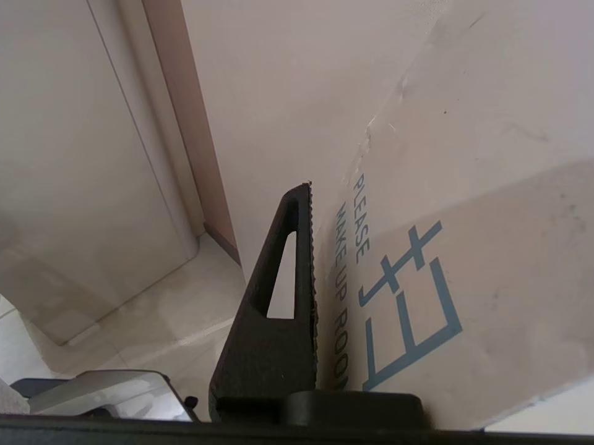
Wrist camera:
What's the depth to the surface at (42, 164)?
Options: 47 inches | 29 inches
29 inches
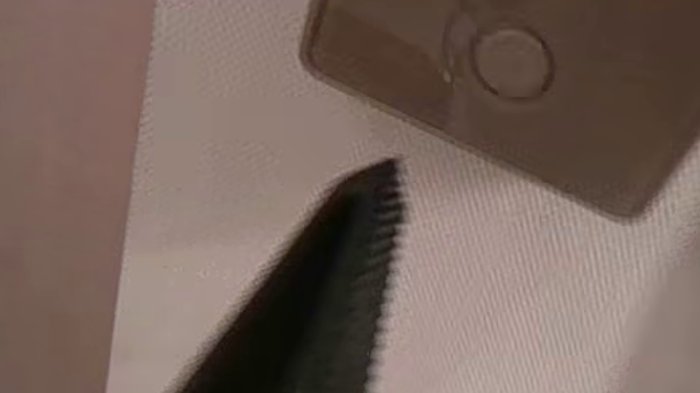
What's the depth to the surface at (614, 234)?
Options: 13 inches | 2 inches | 4 inches | 7 inches
7 inches
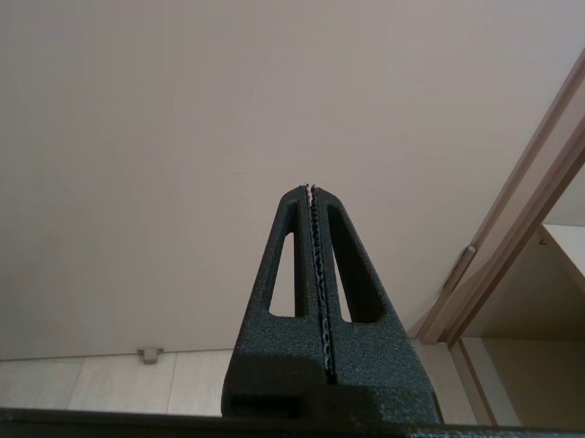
What's the depth to the small grey door stop at (148, 353)?
Options: 45 inches | 32 inches | 23 inches
32 inches
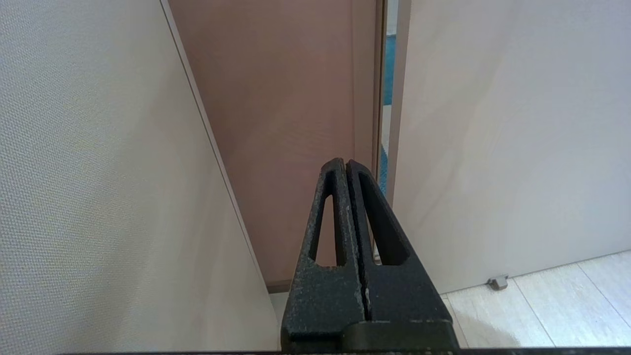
What's the depth to the surface at (429, 254)?
Options: 21 inches | 30 inches
30 inches
